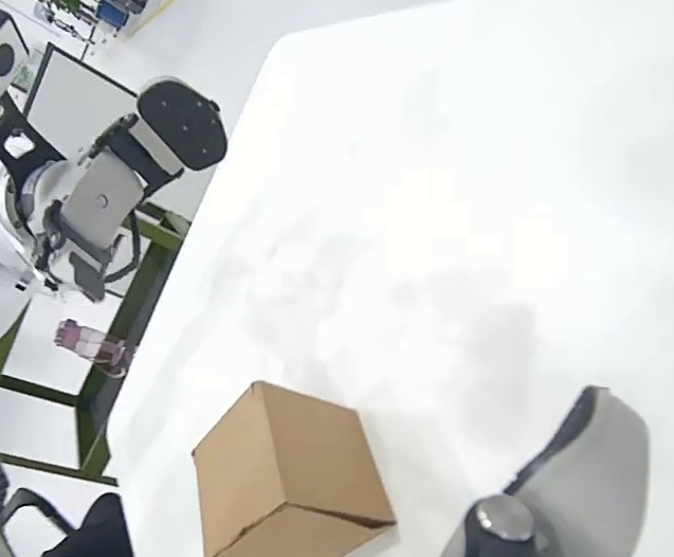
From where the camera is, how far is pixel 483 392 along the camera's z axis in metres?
0.27

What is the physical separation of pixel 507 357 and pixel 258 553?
0.17 metres

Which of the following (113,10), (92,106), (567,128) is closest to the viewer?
(567,128)

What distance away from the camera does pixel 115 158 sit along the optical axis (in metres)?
0.31

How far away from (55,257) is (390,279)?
8.59 inches

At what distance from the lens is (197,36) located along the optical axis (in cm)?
304.5

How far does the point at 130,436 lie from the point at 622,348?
1.851 feet

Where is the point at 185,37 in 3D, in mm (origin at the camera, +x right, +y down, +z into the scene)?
(-938, -1488, 3212)

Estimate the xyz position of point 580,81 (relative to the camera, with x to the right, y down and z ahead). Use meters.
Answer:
(0.129, -0.105, 0.306)

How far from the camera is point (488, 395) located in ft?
0.89

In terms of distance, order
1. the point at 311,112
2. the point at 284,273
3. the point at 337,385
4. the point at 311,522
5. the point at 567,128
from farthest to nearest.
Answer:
the point at 311,112, the point at 284,273, the point at 337,385, the point at 567,128, the point at 311,522

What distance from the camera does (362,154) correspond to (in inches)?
17.15

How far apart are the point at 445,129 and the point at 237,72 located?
88.24 inches

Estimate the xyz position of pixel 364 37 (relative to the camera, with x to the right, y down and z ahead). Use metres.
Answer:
(0.022, -0.218, 0.500)

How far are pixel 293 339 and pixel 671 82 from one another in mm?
280

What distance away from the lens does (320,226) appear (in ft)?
1.46

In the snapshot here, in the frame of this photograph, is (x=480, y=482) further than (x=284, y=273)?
No

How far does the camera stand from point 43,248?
0.956ft

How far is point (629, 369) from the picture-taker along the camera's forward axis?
0.745ft

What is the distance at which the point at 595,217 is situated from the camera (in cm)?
26.9

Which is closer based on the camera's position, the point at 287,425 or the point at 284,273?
the point at 287,425

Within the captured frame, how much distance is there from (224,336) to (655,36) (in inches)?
15.47

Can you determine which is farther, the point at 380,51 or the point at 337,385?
the point at 380,51
